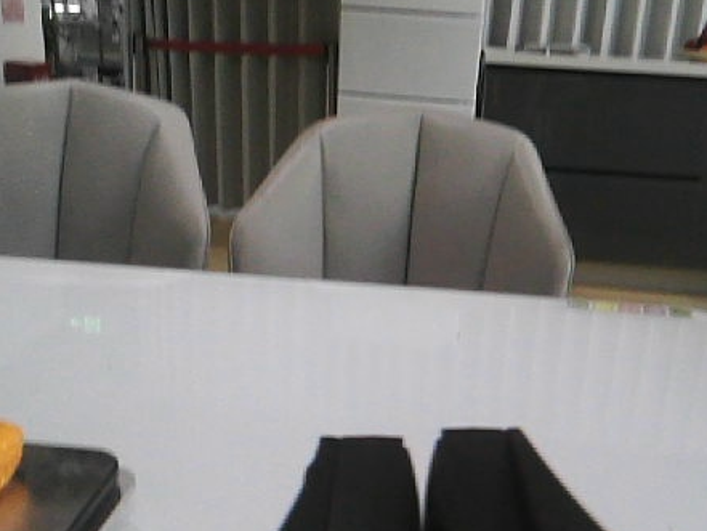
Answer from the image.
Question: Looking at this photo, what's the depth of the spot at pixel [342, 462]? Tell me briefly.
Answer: About 10.7 cm from the camera.

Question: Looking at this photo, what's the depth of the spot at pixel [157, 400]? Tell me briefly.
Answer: About 61.3 cm from the camera.

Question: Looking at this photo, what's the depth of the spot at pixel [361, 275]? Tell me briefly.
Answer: About 118.0 cm from the camera.

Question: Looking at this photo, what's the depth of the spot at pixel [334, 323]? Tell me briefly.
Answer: About 78.2 cm from the camera.

